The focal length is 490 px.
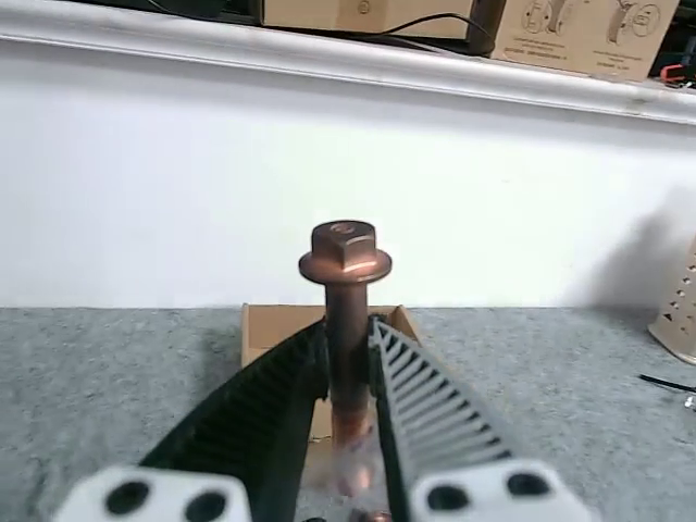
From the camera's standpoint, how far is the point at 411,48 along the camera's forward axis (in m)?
0.485

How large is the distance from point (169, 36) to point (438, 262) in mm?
370

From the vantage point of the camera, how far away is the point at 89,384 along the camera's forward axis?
0.395m

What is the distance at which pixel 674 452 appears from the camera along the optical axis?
427 millimetres

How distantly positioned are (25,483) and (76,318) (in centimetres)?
19.3

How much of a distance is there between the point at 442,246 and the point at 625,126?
0.252m

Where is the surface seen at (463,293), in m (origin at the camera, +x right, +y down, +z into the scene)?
(0.147, 0.041, 0.623)

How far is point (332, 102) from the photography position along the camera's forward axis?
474mm

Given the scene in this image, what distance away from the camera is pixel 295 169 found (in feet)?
1.632

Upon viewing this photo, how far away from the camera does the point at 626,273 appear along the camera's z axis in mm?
678

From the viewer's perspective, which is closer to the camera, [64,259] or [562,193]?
[64,259]

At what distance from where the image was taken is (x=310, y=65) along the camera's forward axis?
0.434 metres

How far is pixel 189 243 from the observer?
50.4 centimetres

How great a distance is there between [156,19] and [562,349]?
52.0cm

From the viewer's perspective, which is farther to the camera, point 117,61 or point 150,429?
point 117,61

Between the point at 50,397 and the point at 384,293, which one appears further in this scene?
the point at 384,293

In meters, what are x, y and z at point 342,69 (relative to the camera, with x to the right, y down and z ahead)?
(-0.006, -0.173, 0.443)
